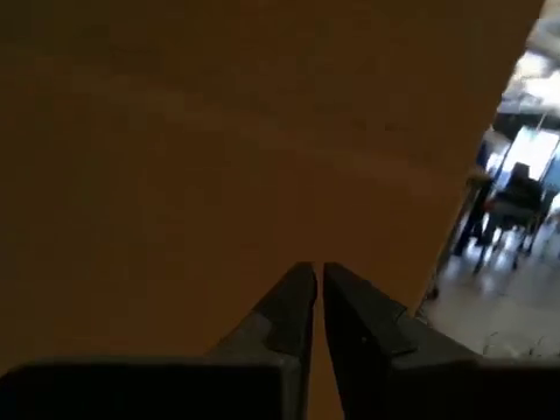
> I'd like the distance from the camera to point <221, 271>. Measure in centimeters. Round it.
17
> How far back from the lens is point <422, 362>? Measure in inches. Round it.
2
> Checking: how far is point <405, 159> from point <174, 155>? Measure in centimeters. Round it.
10
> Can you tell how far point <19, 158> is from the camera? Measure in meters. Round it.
0.16
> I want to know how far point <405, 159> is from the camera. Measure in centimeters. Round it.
16
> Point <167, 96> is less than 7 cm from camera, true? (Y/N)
N
